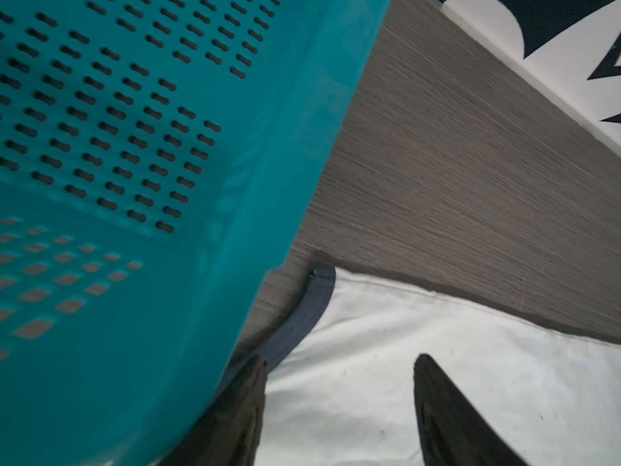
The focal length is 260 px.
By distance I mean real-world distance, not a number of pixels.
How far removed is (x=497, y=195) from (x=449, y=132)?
0.229ft

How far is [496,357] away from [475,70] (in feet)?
0.77

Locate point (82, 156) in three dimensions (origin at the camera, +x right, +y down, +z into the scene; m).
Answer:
(-0.116, -0.037, 0.143)

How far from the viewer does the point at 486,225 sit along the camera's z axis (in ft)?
0.70

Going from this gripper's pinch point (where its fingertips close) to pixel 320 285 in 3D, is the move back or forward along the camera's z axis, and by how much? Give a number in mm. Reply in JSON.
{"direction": "forward", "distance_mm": 79}

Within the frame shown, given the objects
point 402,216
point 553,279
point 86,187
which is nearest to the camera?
point 86,187

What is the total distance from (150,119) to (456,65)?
0.23 metres

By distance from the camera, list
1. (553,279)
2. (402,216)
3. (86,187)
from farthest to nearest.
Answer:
(553,279), (402,216), (86,187)

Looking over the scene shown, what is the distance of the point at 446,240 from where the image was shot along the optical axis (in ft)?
0.67

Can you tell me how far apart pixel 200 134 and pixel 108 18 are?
6.6 centimetres

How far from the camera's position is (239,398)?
7.6 cm

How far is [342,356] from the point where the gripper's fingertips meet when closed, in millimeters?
94

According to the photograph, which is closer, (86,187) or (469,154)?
(86,187)

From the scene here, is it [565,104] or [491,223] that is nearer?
[491,223]

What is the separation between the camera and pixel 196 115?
6.07 inches

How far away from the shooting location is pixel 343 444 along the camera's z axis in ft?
0.60

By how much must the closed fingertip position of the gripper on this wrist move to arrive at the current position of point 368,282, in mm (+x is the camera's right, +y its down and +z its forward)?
(35, -15, 91)

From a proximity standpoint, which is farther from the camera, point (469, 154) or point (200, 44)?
point (469, 154)

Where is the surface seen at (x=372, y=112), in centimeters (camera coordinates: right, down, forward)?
(4.8, -8.5, 19.2)

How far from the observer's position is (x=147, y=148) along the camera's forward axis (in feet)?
0.49

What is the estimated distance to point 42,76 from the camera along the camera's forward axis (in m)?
0.14

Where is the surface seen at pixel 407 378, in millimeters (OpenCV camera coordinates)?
(74, 103, 193)

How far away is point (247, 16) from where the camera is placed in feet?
0.52

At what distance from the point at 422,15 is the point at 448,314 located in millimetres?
231

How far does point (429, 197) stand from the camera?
0.20 metres

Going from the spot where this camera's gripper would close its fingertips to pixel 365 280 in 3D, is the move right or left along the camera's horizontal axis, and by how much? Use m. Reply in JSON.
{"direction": "right", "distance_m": 0.033}

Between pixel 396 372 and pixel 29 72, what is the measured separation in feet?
0.88
